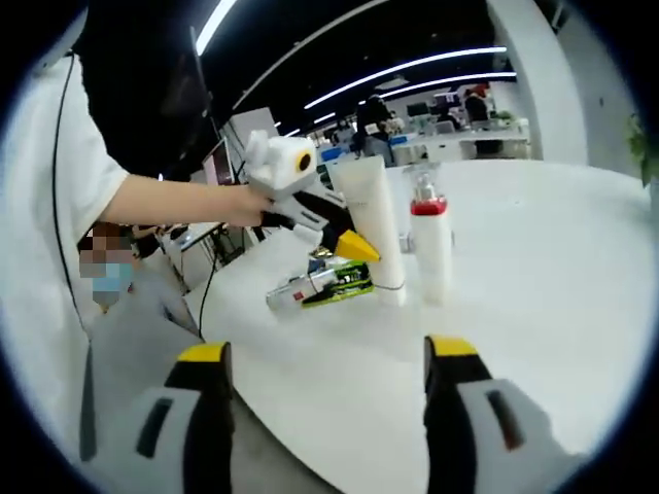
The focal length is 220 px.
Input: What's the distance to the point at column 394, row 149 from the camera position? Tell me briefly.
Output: Along the camera's viewing axis, the point at column 394, row 149 is 228.3 cm out.
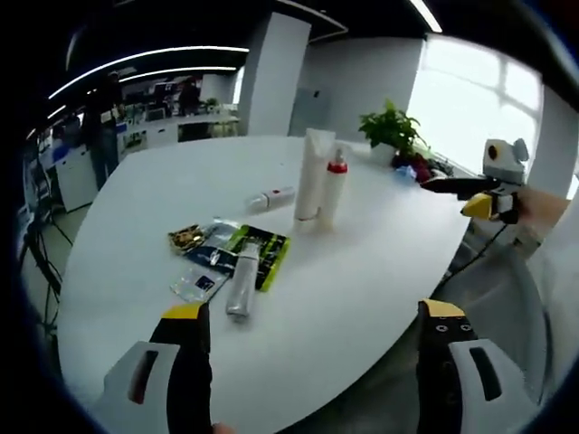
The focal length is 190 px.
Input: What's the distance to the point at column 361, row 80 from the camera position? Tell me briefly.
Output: Along the camera's viewing axis, the point at column 361, row 80 is 213.2 cm out.
